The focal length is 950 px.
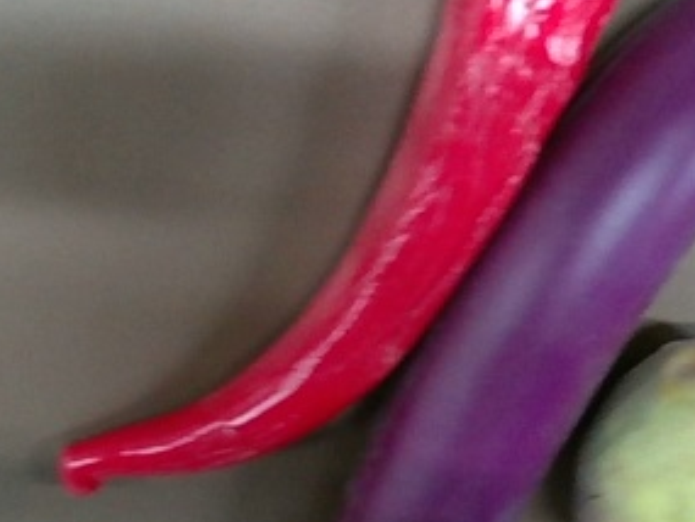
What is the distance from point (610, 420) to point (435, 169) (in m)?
0.076

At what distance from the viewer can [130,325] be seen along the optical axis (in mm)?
201

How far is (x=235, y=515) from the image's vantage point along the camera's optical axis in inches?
8.83

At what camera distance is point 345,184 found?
20.4cm

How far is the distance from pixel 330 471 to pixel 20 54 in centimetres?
11.8

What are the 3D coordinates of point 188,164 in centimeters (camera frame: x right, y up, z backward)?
(-3.3, 2.0, -19.3)

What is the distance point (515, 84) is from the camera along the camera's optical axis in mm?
179

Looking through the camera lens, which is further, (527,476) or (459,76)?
(527,476)

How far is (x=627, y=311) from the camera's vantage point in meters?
0.193

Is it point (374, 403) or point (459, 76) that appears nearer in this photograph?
point (459, 76)

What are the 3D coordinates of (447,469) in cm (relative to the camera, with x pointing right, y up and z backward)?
(2.1, -4.4, -19.8)

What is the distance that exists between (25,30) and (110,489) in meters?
0.103

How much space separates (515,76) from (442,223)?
0.031 m

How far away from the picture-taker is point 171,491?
21.7 cm

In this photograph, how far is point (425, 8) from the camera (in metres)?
0.196

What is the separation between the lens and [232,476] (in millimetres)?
221

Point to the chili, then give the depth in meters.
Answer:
[423,237], 0.187 meters
